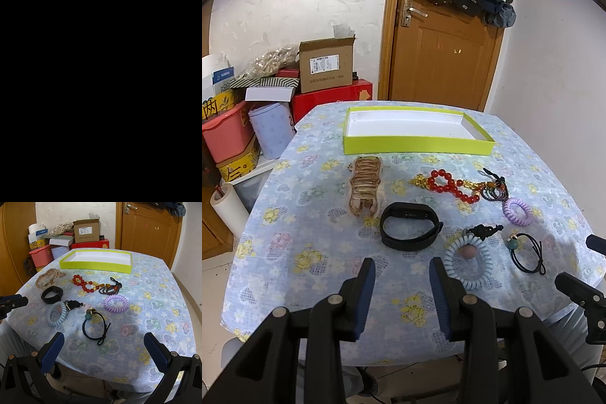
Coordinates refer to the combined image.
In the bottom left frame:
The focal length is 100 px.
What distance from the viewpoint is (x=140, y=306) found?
20.7cm

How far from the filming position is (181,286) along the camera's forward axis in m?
1.012

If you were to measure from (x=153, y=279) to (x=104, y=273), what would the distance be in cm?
16.9

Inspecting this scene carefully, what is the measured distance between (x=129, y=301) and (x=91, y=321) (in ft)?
0.331

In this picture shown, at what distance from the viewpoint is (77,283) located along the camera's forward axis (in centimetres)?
26.2

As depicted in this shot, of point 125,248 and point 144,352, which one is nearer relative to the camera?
point 144,352

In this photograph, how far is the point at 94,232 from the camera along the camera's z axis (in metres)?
0.754

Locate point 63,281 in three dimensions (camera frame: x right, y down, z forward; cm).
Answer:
(-12.1, -6.9, 28.5)

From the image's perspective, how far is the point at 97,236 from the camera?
786 millimetres

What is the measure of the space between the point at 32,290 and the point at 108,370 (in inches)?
12.72

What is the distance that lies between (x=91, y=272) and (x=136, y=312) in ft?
0.665

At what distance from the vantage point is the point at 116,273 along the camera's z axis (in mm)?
306

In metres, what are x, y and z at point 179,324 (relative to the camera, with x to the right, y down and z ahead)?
(0.184, 0.049, 0.166)

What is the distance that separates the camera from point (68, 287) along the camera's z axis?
26.1 cm

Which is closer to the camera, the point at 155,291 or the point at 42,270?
the point at 155,291

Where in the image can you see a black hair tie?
(94, 326)

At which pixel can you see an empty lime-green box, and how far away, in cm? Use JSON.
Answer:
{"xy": [94, 265], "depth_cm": 30.9}

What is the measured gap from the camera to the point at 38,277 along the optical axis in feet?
0.744

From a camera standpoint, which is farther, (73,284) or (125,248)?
(125,248)
